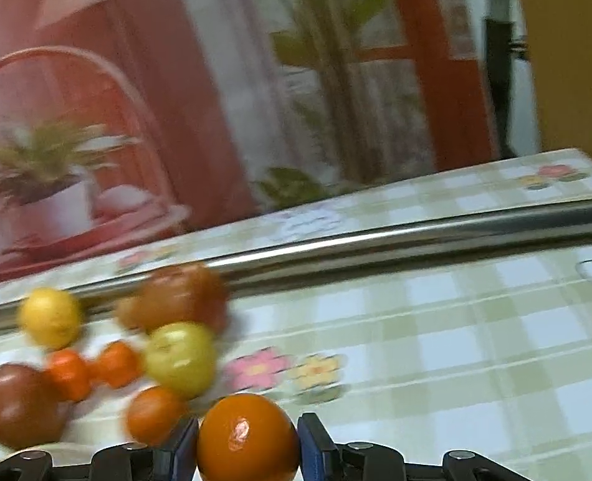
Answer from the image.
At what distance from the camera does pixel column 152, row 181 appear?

That's 70.6cm.

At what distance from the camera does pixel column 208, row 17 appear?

That's 59.6cm.

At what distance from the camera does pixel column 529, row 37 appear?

That's 45.8cm.

